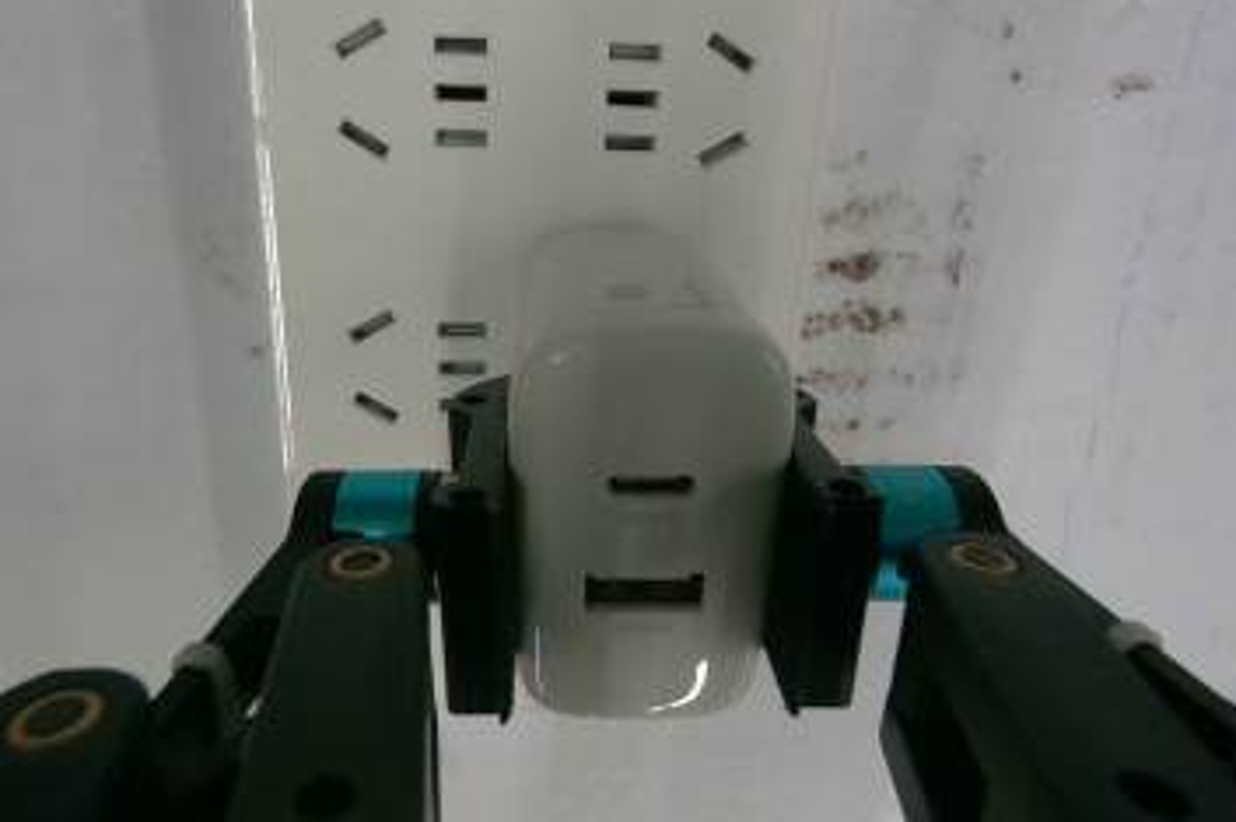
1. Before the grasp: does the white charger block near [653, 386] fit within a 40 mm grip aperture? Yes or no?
Yes.
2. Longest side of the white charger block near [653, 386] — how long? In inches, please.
2.7 in.
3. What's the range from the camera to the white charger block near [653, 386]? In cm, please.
7.9 cm.
